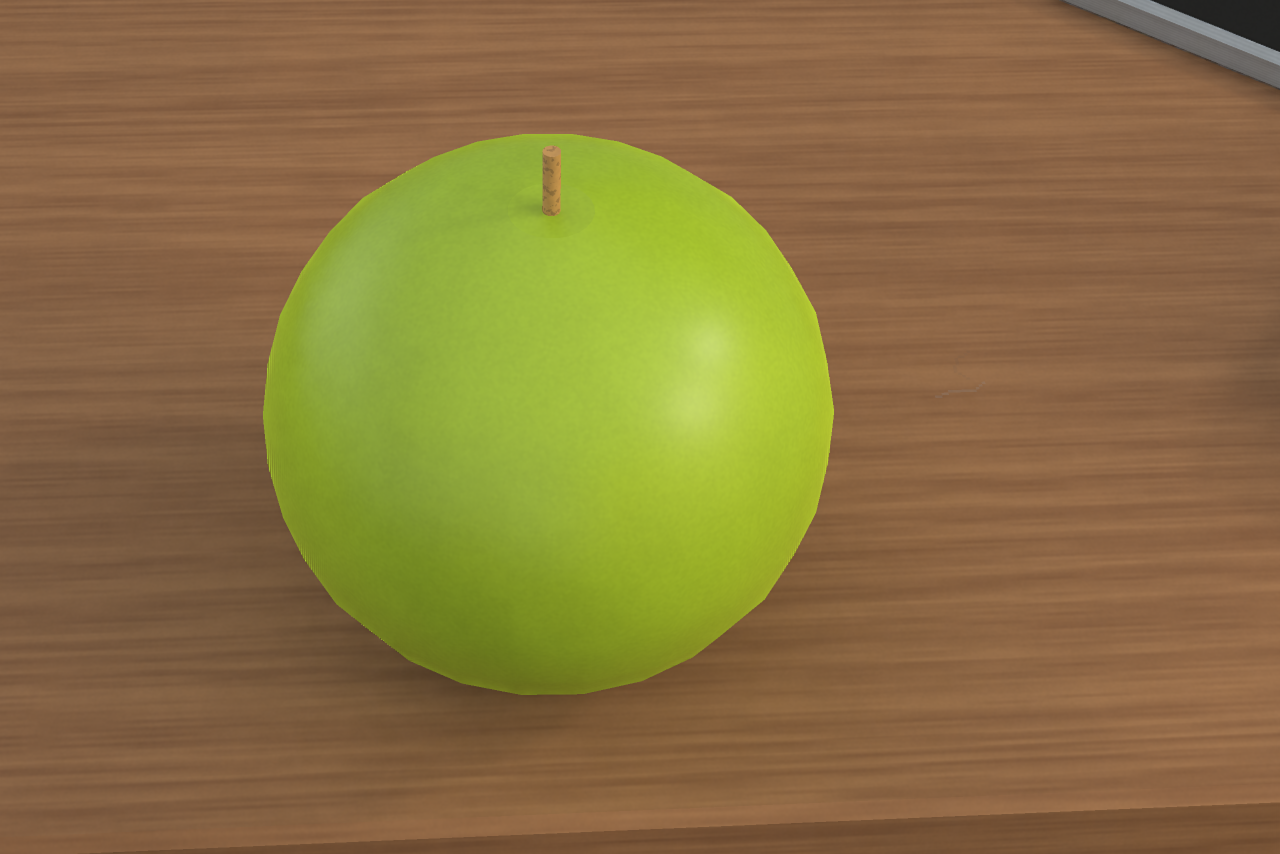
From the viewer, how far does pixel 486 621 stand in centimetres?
34.3

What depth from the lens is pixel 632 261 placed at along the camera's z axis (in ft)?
1.117

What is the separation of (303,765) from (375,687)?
1.8 cm

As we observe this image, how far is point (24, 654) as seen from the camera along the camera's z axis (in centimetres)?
38.5

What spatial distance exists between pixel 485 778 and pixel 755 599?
4.9cm

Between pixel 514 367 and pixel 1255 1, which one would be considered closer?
pixel 514 367

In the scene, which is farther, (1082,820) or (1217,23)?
(1217,23)

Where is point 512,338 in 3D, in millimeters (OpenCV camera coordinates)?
(-17, -12, 333)

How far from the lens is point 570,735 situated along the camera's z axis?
1.238ft

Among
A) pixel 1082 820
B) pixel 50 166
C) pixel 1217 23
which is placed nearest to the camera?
pixel 1082 820

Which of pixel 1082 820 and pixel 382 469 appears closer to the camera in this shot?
pixel 382 469

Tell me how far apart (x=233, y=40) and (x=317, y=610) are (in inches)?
6.07

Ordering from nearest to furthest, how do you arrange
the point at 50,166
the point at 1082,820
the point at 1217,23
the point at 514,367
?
the point at 514,367
the point at 1082,820
the point at 50,166
the point at 1217,23

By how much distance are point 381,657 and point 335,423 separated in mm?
58

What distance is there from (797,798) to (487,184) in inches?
3.97

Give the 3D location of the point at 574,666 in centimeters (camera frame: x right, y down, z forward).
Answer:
(-0.9, 3.3, 35.1)

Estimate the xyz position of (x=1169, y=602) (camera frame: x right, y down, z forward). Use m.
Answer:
(0.084, 0.028, 0.401)

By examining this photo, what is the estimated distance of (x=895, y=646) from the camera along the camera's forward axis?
39.2 centimetres

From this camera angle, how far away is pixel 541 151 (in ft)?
1.174

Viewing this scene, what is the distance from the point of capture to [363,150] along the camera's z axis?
0.478 meters

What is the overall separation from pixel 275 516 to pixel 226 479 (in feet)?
0.040

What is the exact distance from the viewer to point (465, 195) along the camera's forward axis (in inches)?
13.75

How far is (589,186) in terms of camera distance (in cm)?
35.0
